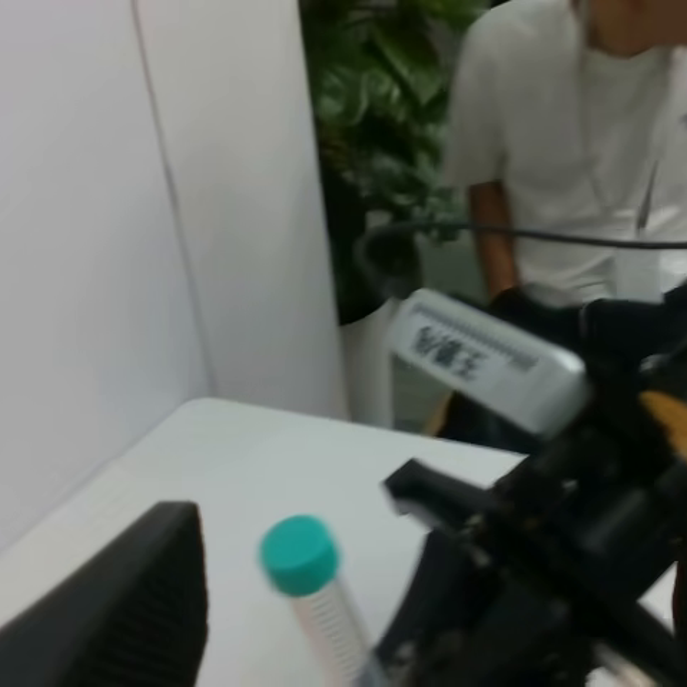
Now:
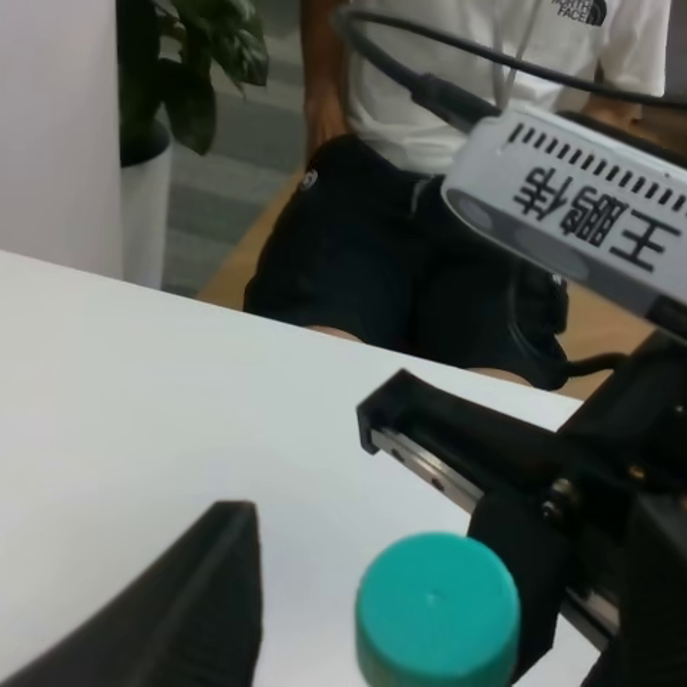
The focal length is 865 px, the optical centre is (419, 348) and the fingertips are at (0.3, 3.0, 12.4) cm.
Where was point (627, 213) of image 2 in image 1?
[462, 349]
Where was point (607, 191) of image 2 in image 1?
[453, 337]
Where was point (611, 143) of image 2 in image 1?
[458, 308]
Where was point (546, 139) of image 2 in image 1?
[424, 314]
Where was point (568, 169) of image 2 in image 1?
[436, 326]
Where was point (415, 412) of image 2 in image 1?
[418, 485]
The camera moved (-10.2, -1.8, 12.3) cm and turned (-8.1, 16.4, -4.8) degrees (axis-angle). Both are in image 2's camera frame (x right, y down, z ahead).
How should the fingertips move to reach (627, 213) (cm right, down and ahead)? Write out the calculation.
Match in image 1: (462, 349)
Lens distortion: small
With the camera's turn undone = (462, 349) rotated by (8.1, -16.4, 4.8) degrees = (215, 217)
Disparity in x = 215 − 627 = -412 px
Pixels from centre = 215 − 419 = -204 px
Depth = (focal length × move right − pixels from centre × move ahead) / disparity = (865 × (-10.2) − (-204) × 12.3) / (-412) = (-8823 − (-2509.2)) / (-412) = -6313.8 / (-412) = 15.3 cm
Right of the camera = (x − centre x) × depth / focal length = (627 − 419) × 15.3 / 865 = 3.7 cm
Down from the camera = (y − centre y) × depth / focal length = (213 − 348) × 15.3 / 865 = -2.4 cm
Offset = (right, down, depth) − fingertips = (3.7, -2.4, 15.3) − (0.3, 3.0, 12.4) = (3.4, -5.4, 2.9) cm
Between the fingers? no
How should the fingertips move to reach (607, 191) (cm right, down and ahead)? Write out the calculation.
Match in image 1: (453, 337)
Lens distortion: small
With the camera's turn undone = (453, 337) rotated by (8.1, -16.4, 4.8) degrees = (206, 203)
Disparity in x = 206 − 607 = -401 px
Pixels from centre = 206 − 419 = -213 px
Depth = (focal length × move right − pixels from centre × move ahead) / disparity = (865 × (-10.2) − (-213) × 12.3) / (-401) = (-8823 − (-2619.9)) / (-401) = -6203.1 / (-401) = 15.5 cm
Right of the camera = (x − centre x) × depth / focal length = (607 − 419) × 15.5 / 865 = 3.4 cm
Down from the camera = (y − centre y) × depth / focal length = (191 − 348) × 15.5 / 865 = -2.8 cm
Offset = (right, down, depth) − fingertips = (3.4, -2.8, 15.5) − (0.3, 3.0, 12.4) = (3.1, -5.8, 3.1) cm
Between the fingers? no
